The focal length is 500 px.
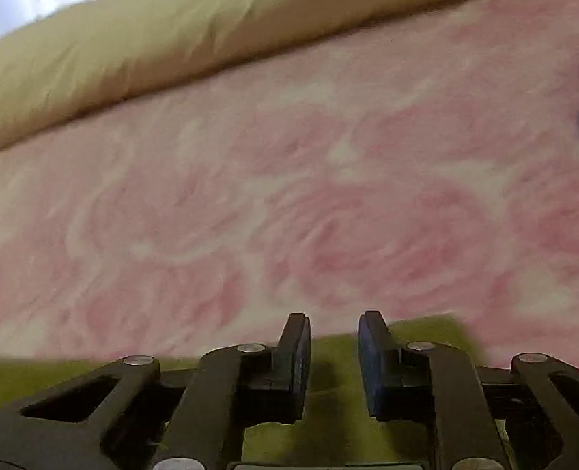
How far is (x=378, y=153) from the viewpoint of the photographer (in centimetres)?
32.5

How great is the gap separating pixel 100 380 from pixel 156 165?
0.339 metres

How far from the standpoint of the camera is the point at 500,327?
0.188m

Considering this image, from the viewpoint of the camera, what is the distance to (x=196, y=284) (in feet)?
0.868

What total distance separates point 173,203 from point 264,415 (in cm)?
26.9

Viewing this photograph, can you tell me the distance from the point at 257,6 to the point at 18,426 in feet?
1.829

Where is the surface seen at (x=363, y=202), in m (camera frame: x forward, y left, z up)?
(0.284, -0.041, 0.018)

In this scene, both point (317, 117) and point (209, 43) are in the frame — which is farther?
point (209, 43)

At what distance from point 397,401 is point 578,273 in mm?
146

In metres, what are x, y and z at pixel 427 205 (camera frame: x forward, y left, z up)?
(0.266, -0.073, 0.015)

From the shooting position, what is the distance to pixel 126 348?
23.5 centimetres

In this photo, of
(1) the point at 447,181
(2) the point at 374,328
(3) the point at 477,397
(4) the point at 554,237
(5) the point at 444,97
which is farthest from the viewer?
(5) the point at 444,97

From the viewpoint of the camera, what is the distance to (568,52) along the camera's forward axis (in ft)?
1.251

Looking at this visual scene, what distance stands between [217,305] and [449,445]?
0.625 feet

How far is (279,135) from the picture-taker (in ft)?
1.283

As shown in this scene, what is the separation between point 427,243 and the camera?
24.1 centimetres

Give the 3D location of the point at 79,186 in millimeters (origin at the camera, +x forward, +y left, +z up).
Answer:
(421, 184, 40)

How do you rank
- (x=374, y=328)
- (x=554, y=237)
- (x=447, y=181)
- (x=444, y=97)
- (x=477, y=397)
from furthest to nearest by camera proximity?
(x=444, y=97) > (x=447, y=181) > (x=554, y=237) > (x=374, y=328) > (x=477, y=397)

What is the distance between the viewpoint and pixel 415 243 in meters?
0.243

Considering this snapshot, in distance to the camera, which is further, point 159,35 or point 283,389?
point 159,35

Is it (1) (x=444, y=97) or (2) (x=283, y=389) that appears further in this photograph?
(1) (x=444, y=97)

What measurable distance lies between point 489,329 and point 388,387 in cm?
11.3

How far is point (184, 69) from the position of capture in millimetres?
559
